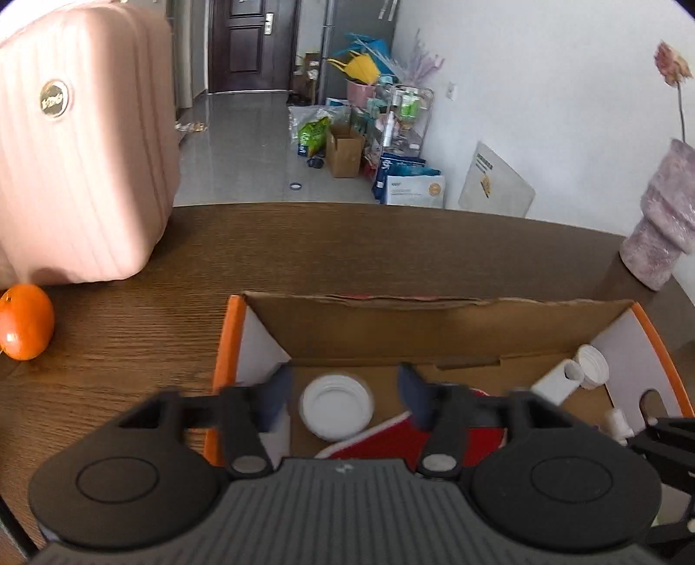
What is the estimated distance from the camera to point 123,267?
0.748ft

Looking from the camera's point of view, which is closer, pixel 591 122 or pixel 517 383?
pixel 517 383

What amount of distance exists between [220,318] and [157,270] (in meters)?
0.09

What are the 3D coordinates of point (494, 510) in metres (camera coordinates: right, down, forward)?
(0.026, 0.039, 0.043)

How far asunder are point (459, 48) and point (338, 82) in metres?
1.36

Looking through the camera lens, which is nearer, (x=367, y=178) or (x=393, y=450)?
(x=393, y=450)

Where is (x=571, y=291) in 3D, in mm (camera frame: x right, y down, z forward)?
(272, 3, 322)

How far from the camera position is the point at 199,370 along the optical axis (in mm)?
205

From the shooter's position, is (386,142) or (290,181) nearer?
(386,142)

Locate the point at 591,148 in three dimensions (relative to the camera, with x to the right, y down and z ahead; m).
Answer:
(0.694, -0.398, 0.653)

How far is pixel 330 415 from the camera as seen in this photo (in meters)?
0.18

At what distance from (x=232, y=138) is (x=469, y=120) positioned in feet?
6.61

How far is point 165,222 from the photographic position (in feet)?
0.82

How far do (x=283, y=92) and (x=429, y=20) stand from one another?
9.192 feet

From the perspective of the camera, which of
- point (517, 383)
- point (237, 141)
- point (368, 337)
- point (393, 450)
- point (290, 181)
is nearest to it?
point (393, 450)

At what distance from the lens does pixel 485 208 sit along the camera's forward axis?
1.20m

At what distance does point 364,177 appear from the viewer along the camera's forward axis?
2040 mm

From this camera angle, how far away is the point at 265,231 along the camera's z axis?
0.32 m

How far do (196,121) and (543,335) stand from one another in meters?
3.52

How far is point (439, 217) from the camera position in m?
0.38

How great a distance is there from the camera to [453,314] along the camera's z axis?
0.20 metres

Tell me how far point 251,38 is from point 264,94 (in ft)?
2.83

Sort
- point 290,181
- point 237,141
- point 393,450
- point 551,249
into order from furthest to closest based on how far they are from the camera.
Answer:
point 237,141 → point 290,181 → point 551,249 → point 393,450
